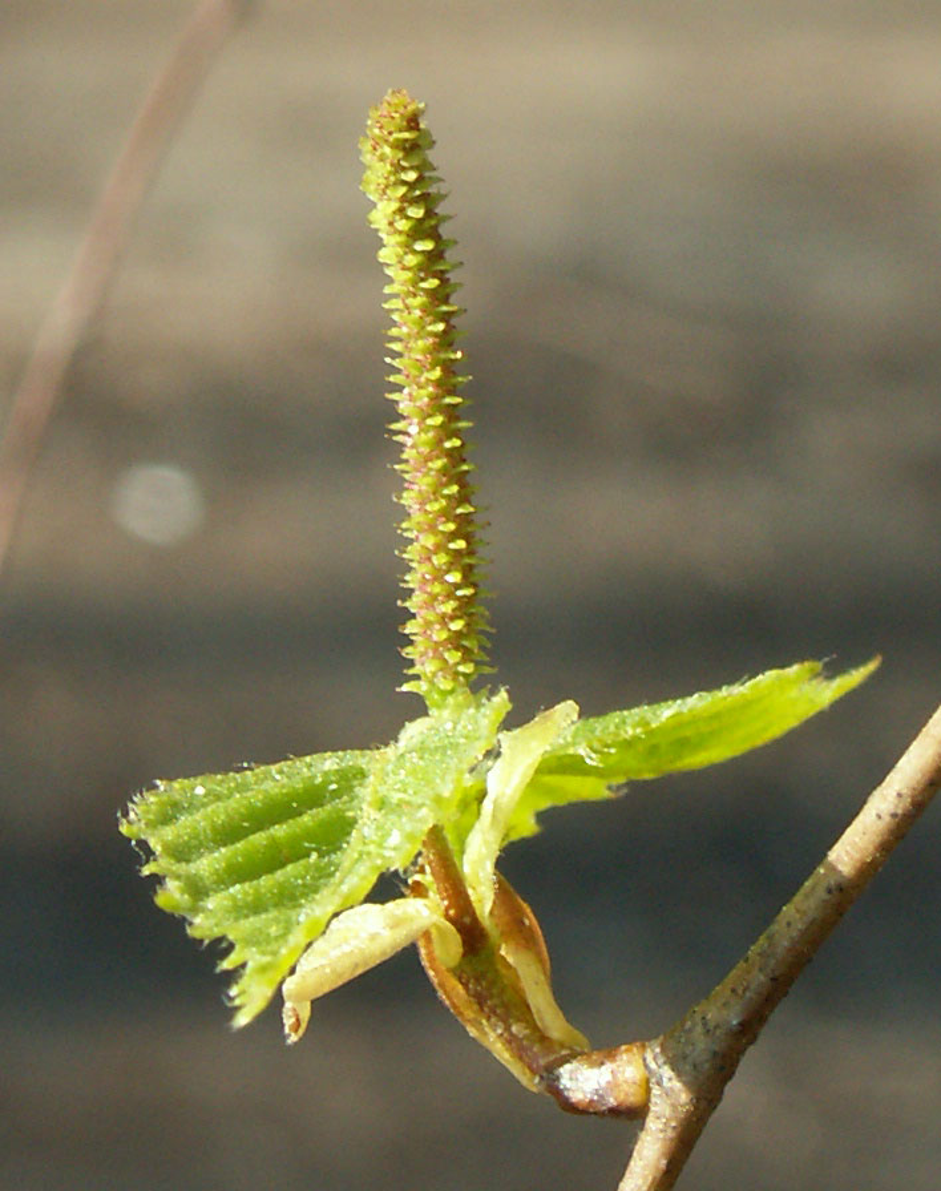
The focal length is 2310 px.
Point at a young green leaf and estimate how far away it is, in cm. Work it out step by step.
Position in the image: (305, 838)
Edges: (166, 909), (507, 710)
Span in pixels = √((507 − 166)² + (909 − 710)²) = 395 px
Physical span ≈ 1.3 cm
Depth = focal length × physical span / span in pixels = 2310 × 1.3 / 395 = 7.6 cm
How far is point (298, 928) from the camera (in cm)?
7.1
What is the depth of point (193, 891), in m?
0.08
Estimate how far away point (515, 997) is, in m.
0.08
